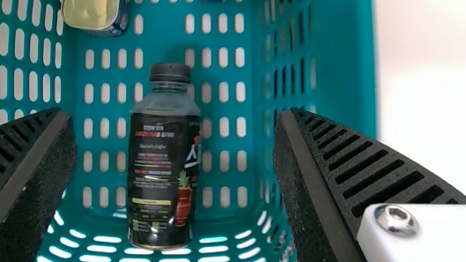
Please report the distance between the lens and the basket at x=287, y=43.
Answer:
269 millimetres from the camera.
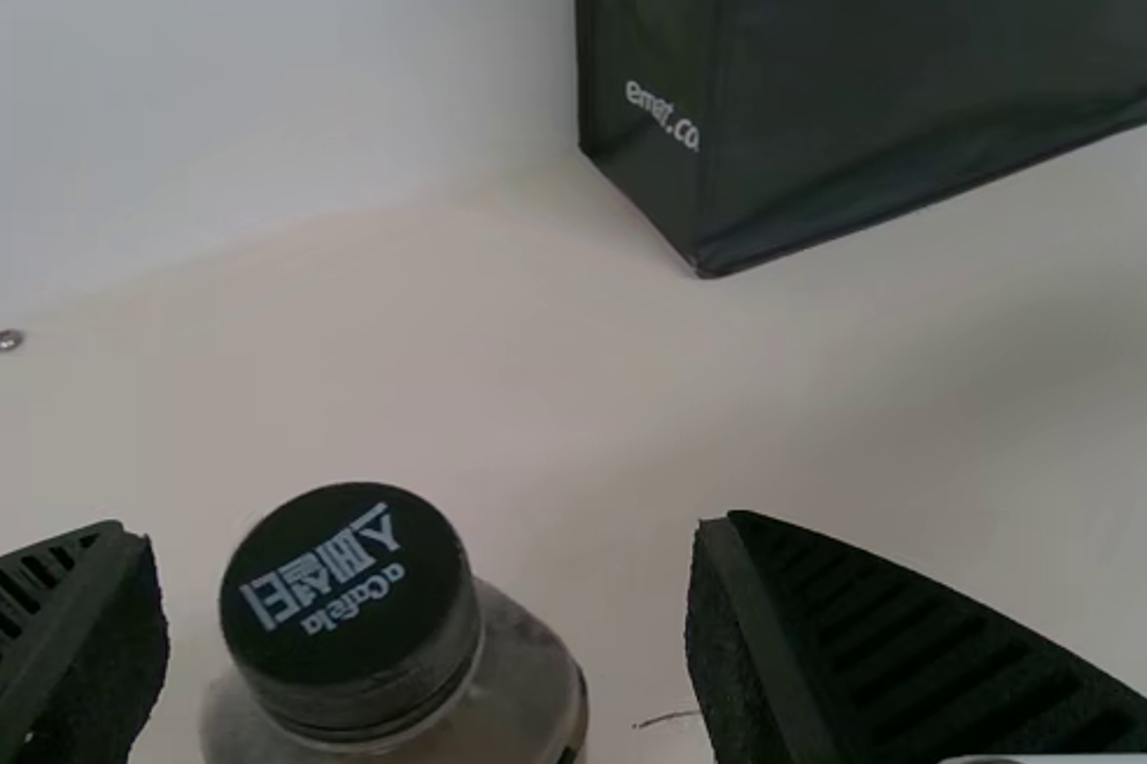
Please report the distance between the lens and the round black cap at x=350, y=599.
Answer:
136 millimetres from the camera.
